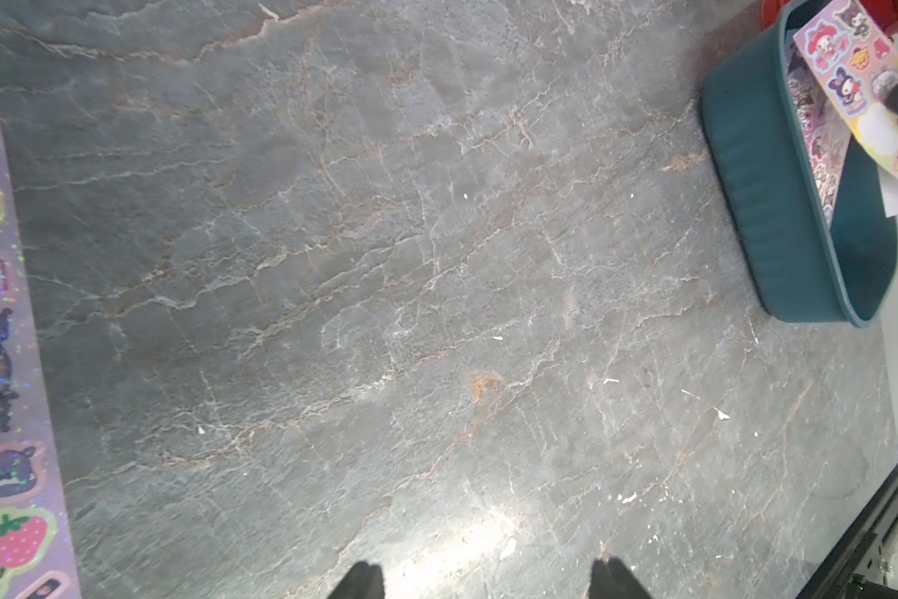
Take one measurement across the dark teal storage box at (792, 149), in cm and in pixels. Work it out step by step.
Actual span ≈ 20.9 cm
Endpoints: (761, 33), (838, 320)
Apparent span = sqrt((838 - 761)^2 + (320 - 33)^2) = 297 px
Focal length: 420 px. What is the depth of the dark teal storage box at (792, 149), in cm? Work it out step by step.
Distance from the camera = focal length * actual span / apparent span = 420 * 20.9 / 297 = 29.6 cm
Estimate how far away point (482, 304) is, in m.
0.220
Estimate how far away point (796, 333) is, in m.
0.419
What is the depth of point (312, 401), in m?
0.173
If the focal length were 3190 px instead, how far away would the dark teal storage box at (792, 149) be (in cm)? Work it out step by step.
Distance from the camera = focal length * actual span / apparent span = 3190 * 20.9 / 297 = 224.5 cm
